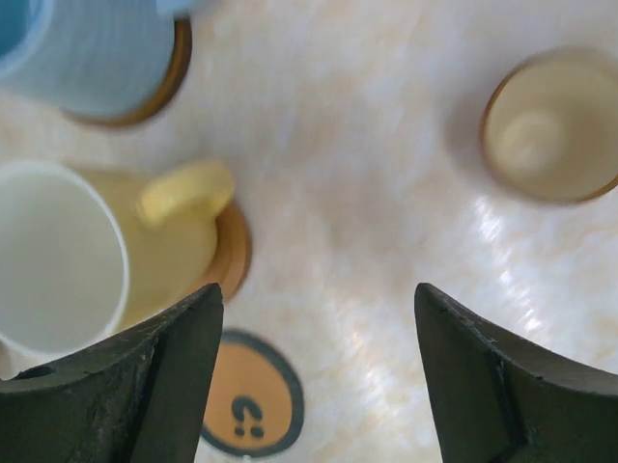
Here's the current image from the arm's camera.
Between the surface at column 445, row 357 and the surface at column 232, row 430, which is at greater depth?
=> The farther one is the surface at column 232, row 430.
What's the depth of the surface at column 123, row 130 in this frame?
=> Somewhere near 282 millimetres.
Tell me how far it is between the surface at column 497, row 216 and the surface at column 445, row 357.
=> Close to 144 millimetres.
